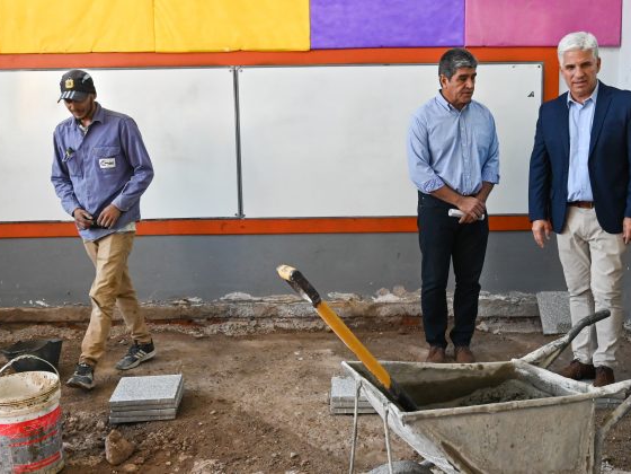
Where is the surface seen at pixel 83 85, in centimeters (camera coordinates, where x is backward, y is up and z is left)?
(-460, 93, 143)

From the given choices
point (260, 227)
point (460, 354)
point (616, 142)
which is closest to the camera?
point (616, 142)

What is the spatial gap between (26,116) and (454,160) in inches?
135

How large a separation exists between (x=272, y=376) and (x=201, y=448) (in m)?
1.13

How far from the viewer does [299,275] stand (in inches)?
91.5

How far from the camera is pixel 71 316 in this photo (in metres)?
6.06

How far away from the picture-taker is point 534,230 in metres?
4.36

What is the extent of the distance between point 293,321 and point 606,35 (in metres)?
3.29

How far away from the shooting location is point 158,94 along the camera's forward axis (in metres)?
5.78

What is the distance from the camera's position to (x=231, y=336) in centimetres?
582

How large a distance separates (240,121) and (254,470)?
3013 mm

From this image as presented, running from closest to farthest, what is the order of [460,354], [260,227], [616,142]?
1. [616,142]
2. [460,354]
3. [260,227]

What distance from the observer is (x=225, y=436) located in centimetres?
399

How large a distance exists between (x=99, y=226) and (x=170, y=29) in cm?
178

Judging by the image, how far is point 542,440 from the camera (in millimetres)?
2543

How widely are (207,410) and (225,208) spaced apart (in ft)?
6.55

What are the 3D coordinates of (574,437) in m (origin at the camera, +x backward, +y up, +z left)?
(-2.58, -0.72, -0.92)

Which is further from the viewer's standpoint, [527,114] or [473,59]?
[527,114]

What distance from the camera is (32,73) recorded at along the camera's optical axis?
5815 millimetres

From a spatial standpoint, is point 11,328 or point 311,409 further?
point 11,328

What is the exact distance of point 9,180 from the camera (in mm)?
5975

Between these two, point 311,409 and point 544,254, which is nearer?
point 311,409

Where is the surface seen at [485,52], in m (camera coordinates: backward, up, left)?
(-5.55, 1.41, -1.30)
